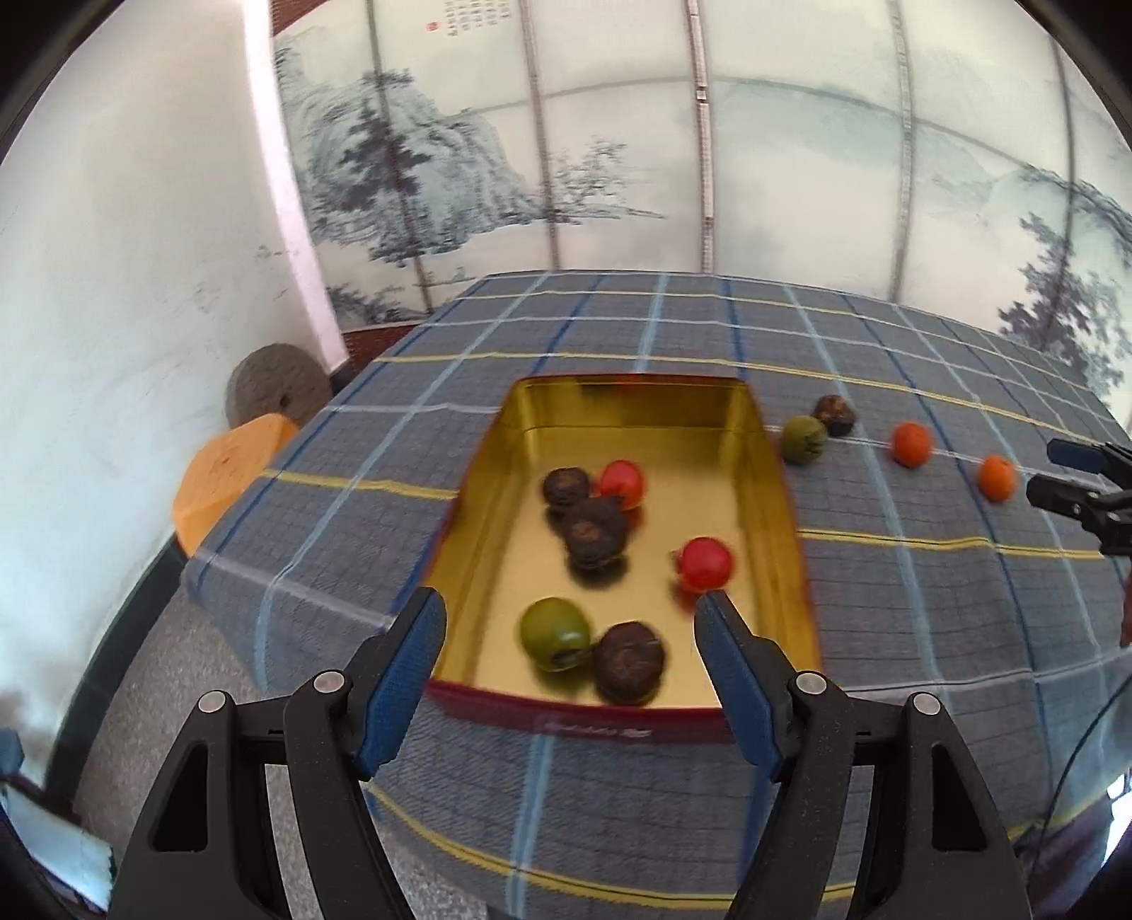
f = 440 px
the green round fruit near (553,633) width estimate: 0.033m.
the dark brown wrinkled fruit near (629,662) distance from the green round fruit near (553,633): 0.036m.
